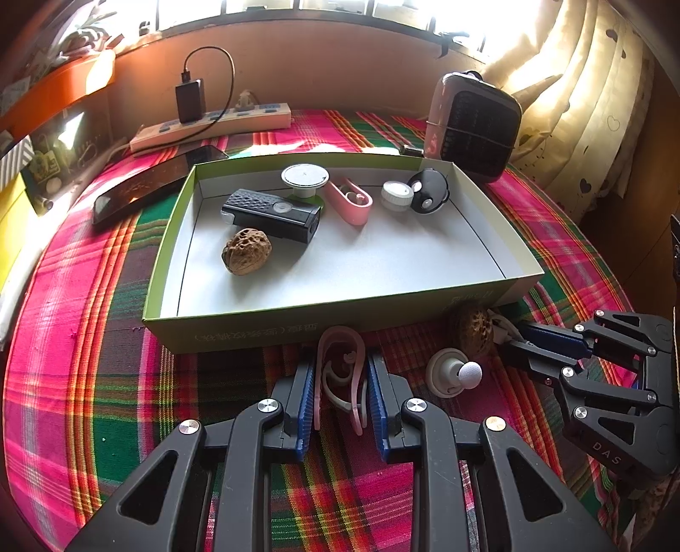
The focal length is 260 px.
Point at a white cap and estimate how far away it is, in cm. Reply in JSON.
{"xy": [396, 193], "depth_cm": 19.7}
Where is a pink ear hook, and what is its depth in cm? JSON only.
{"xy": [340, 364], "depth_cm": 12.4}
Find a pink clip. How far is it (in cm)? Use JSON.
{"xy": [350, 202], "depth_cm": 18.3}
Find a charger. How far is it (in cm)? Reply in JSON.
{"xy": [190, 101], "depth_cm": 25.7}
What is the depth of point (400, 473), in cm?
9.8
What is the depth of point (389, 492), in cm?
9.2
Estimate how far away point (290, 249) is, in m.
0.171
